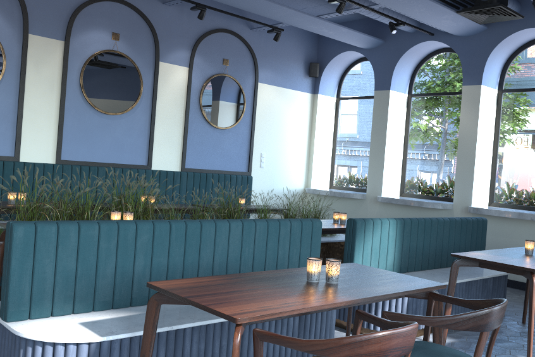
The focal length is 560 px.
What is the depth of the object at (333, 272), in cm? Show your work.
Edges: (333, 258), (332, 283)
Real span ~ 13.2 cm
Span in the image = sqrt((333 - 332)**2 + (283 - 258)**2) = 25 px
Distance = focal length * real span / span in the image = 560 * 13.2 / 25 = 295.7 cm
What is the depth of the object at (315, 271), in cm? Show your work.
Edges: (314, 257), (312, 282)
Real span ~ 13.1 cm
Span in the image = sqrt((314 - 312)**2 + (282 - 257)**2) = 25 px
Distance = focal length * real span / span in the image = 560 * 13.1 / 25 = 293.4 cm
